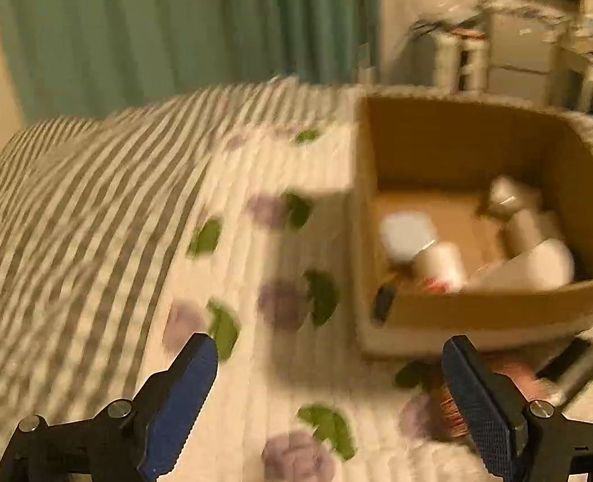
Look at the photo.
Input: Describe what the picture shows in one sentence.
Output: A gripper's two fingers reach over a bed with a floral cover and a striped blanket, where an open cardboard box holds several pale containers and other small items.
Input: From where this photo was taken, how far away is the open cardboard box at pixel (x=459, y=133)? I need it in metres. Round it. Use a full sentence.
Output: The depth of the open cardboard box at pixel (x=459, y=133) is 0.28 m.
Input: Say how far the open cardboard box at pixel (x=459, y=133) is from the grey striped blanket at pixel (x=32, y=223). I need it in metres. Round it. Use a full sentence.
Output: As the crow flies, the open cardboard box at pixel (x=459, y=133) to the grey striped blanket at pixel (x=32, y=223) is 0.41 m.
Input: Which one is closer to the lens, the spot at pixel (x=304, y=160) or the point at pixel (x=406, y=231), in this image? Use a full sentence.
Output: Comparing the spot at pixel (x=304, y=160) and the point at pixel (x=406, y=231), the smaller distance from the camera belongs to the point at pixel (x=406, y=231).
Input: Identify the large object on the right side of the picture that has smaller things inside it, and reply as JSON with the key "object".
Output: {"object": "open cardboard box"}
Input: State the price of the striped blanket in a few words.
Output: Can't tell from the photo.
